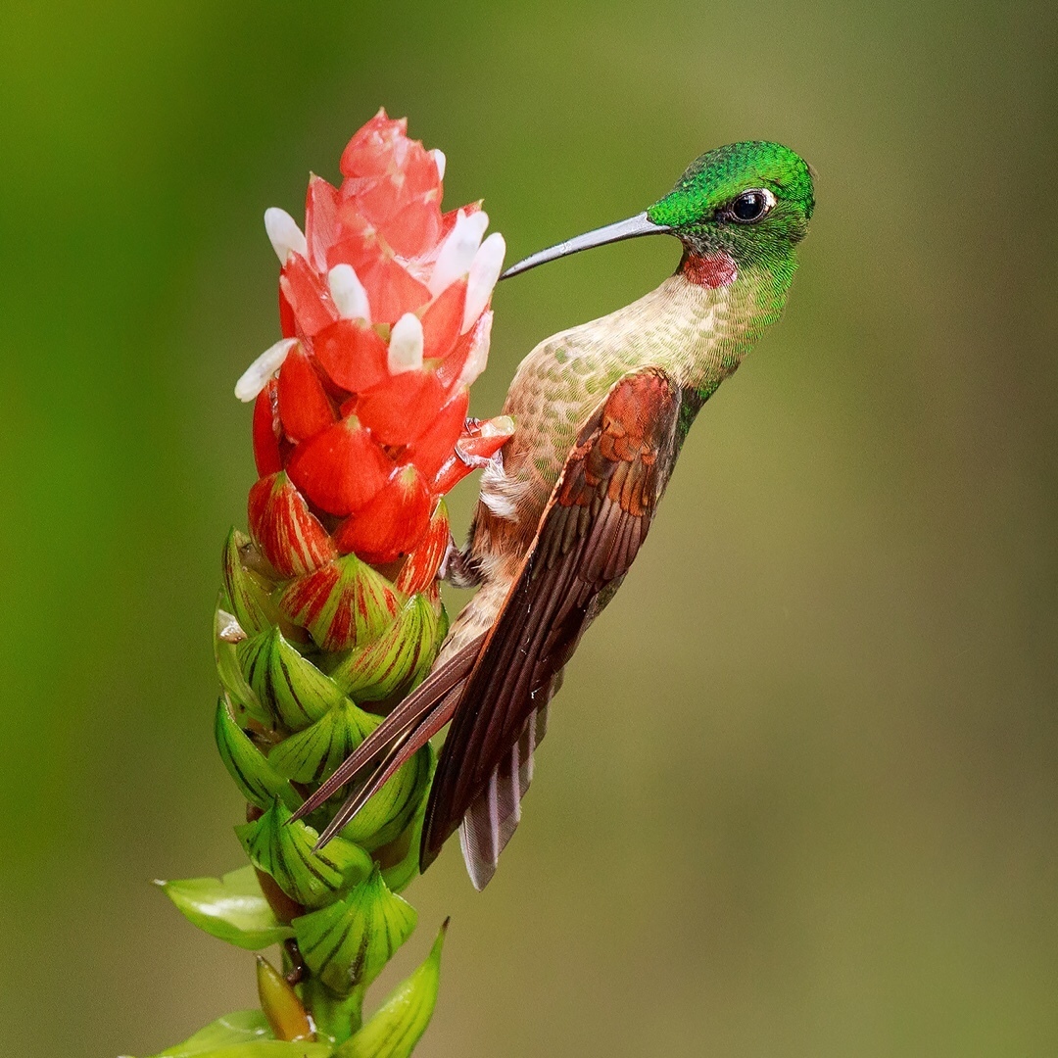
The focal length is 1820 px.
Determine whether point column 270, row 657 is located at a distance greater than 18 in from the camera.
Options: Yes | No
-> No
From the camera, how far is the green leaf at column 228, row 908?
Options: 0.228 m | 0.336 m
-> 0.228 m
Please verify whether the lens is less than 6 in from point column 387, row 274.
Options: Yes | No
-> No
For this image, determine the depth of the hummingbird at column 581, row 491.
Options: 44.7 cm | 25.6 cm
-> 25.6 cm
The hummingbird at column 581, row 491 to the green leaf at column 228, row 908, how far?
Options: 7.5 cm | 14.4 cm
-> 7.5 cm
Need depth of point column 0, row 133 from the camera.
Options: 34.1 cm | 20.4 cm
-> 34.1 cm
